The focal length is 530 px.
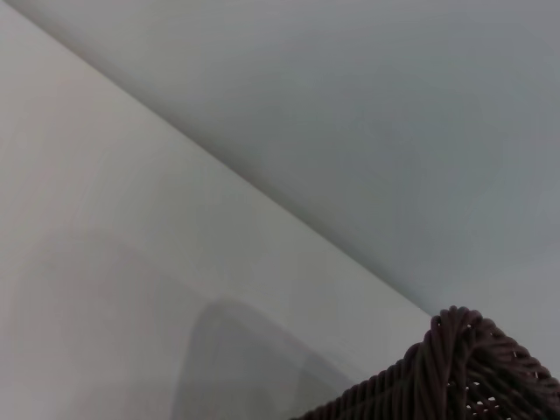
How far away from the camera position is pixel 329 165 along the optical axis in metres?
0.37

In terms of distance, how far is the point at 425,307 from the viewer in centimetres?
50.6

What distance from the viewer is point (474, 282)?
0.47 meters

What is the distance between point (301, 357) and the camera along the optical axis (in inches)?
12.58

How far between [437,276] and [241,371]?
0.819 feet

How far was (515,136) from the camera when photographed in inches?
13.55

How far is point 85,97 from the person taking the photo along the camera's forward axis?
0.28m

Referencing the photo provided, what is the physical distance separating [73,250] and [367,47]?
7.44 inches

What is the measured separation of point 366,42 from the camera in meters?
0.30

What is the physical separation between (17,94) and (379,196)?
24.7 cm

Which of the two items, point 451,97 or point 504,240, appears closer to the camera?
point 451,97

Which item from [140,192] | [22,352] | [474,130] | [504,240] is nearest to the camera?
[22,352]

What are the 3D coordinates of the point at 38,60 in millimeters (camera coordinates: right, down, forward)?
(-116, -75, 266)

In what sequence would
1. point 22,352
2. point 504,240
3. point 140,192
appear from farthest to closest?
point 504,240
point 140,192
point 22,352

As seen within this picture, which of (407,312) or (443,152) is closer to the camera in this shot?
(443,152)

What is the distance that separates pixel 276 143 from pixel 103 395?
0.655 feet

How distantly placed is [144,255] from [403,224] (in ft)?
0.74

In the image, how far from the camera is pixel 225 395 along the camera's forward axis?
0.850 ft

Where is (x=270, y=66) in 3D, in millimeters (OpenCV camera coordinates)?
(-2, -85, 312)

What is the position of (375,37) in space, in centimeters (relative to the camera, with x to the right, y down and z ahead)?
(5.6, -9.6, 29.5)

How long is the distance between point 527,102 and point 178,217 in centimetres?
21.9

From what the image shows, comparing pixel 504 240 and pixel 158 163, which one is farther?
pixel 504 240

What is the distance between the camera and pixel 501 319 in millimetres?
516
